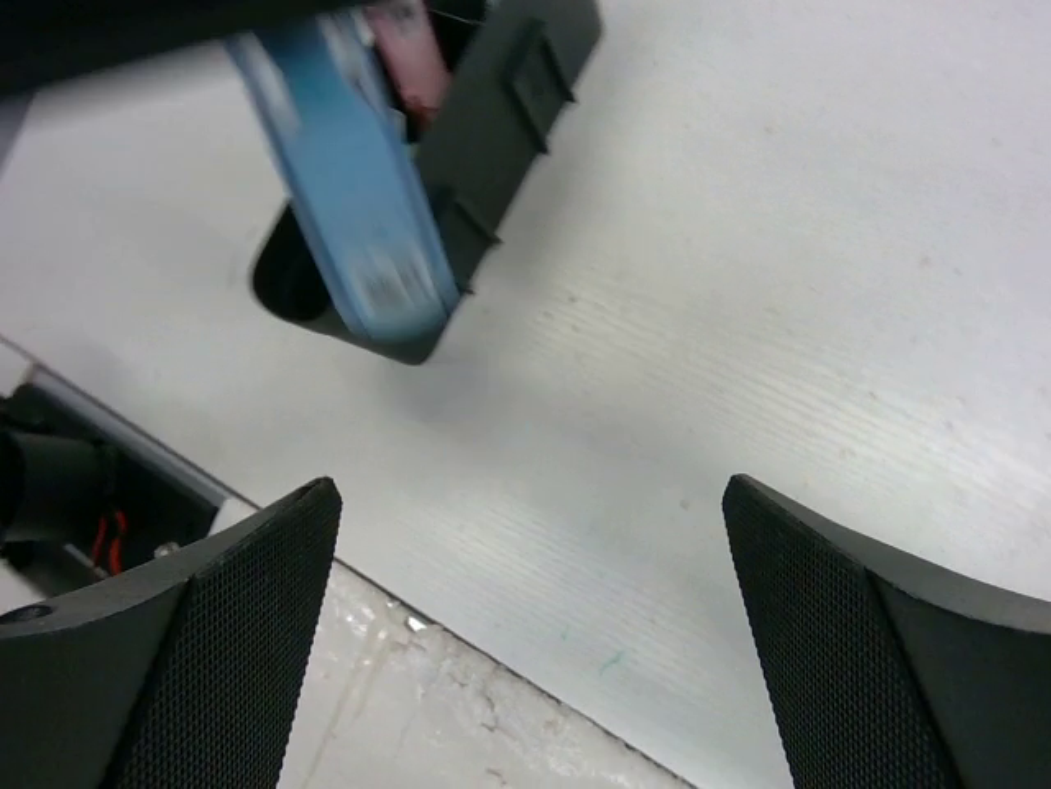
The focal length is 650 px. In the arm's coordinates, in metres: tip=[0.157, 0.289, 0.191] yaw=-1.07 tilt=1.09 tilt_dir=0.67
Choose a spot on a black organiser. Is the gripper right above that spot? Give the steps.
Black organiser: pixel (516, 64)
Spot straight below the gripper: (650, 506)
Error right in the picture ≈ -0.045 m
Error up in the picture ≈ 0.201 m
Picture right, in the arm's axes = (cos(yaw), sin(yaw)) = (cos(-1.07), sin(-1.07)) = (0.480, -0.877)
Picture up, in the arm's axes = (-sin(yaw), cos(yaw)) = (0.877, 0.480)
Move = error right · picture right + error up · picture up = -0.045 · (0.480, -0.877) + 0.201 · (0.877, 0.480) = (0.155, 0.136) m
Target = tip + move = (0.157, 0.289) + (0.155, 0.136) = (0.312, 0.425) m
Distance to move = √(0.155² + 0.136²) = 0.206 m
Lined up (within 0.02 m)? 0.206 ≥ 0.02, so no
